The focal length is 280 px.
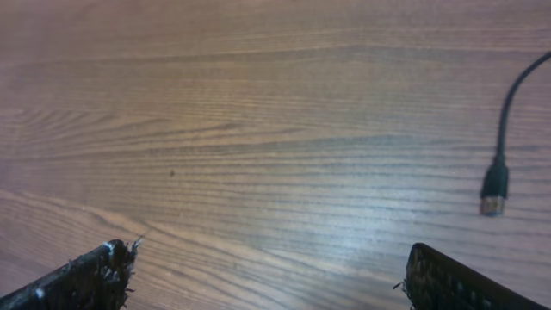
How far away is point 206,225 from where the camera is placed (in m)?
0.275

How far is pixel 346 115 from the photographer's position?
0.272 meters

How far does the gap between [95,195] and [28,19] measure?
443mm

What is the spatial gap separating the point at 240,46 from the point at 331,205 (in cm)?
22.1

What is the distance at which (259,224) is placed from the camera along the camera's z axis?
0.852ft

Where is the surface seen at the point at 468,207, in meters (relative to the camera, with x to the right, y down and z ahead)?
(0.153, 0.042, 0.216)

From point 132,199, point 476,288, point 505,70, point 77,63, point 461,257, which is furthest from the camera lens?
point 77,63

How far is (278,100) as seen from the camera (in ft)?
0.986

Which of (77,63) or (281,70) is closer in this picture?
(281,70)

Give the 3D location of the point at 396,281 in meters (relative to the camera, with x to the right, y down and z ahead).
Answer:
(0.095, 0.098, 0.213)

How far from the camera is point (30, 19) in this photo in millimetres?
524

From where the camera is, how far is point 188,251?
271 mm

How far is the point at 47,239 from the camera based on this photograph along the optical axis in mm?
326

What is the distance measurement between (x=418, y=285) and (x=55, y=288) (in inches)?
3.92

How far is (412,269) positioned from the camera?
0.302 ft

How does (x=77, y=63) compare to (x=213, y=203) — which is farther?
(x=77, y=63)

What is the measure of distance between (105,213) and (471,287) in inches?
13.65

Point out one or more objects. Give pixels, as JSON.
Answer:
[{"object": "cable plug", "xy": [493, 187]}]
